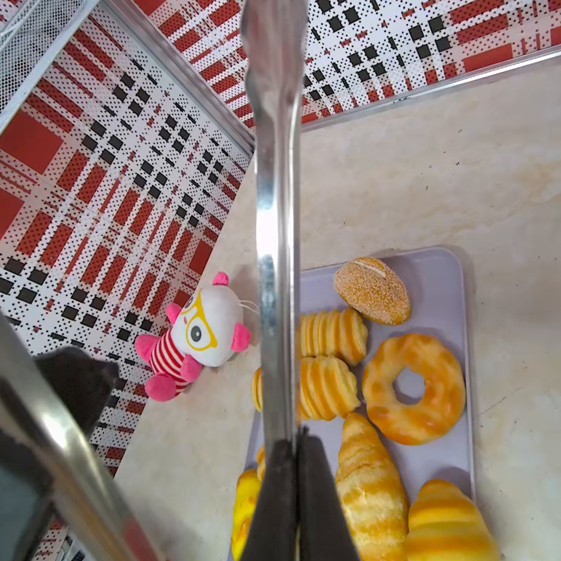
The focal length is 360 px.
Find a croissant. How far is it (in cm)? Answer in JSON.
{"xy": [452, 549], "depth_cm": 26.1}
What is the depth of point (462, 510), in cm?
28.1
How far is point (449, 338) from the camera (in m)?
0.383
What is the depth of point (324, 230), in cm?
57.3
